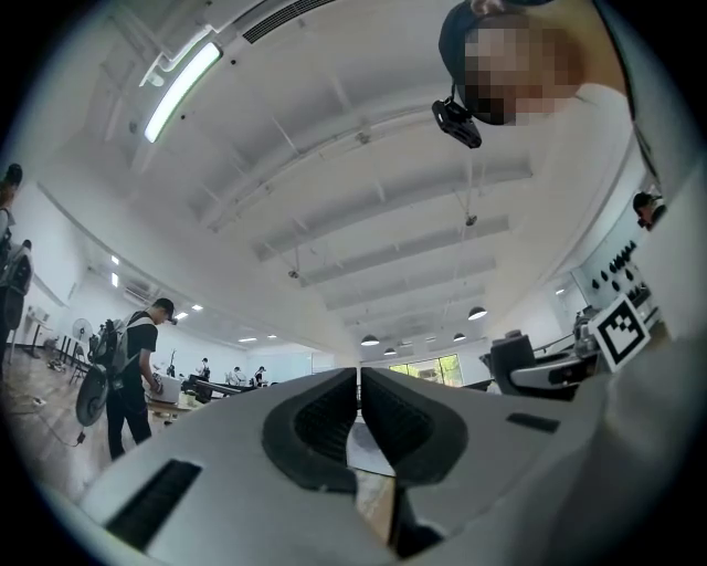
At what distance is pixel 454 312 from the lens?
19.677ft

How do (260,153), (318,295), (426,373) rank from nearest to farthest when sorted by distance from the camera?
(260,153)
(318,295)
(426,373)

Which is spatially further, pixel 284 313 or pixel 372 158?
pixel 284 313

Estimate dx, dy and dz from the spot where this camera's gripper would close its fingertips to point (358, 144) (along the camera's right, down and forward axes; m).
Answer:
(0.037, -1.697, 1.536)

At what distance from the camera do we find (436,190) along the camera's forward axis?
2333mm

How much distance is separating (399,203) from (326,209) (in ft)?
3.939

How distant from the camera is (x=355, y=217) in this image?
2.715m

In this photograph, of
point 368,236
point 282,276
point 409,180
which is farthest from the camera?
point 282,276

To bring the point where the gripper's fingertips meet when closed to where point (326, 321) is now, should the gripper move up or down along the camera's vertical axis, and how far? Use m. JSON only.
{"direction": "down", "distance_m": 1.241}

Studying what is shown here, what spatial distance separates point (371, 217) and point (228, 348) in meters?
7.213

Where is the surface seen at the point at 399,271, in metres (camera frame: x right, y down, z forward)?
(1.179, -0.287, 4.299)

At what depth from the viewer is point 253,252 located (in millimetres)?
3230

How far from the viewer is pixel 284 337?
3.814 m

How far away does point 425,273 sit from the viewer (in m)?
4.449

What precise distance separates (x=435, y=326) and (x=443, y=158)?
6440 mm

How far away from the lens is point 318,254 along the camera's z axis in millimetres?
3635

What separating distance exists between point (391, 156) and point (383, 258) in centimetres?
219.5

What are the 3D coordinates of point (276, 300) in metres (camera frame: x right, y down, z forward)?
(-1.848, 0.426, 3.721)

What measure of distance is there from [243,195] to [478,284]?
6.513m

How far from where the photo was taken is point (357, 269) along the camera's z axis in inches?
154.68

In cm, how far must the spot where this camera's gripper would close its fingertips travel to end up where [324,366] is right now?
627.1

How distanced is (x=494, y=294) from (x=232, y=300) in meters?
7.915

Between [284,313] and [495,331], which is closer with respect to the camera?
[284,313]

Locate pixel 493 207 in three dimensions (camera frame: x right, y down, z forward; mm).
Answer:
(2756, -1494, 2579)

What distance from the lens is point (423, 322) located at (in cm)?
634.7

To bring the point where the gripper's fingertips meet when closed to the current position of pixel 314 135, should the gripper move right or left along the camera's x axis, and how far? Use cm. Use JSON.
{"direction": "left", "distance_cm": 47.0}

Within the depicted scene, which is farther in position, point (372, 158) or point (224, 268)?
point (224, 268)
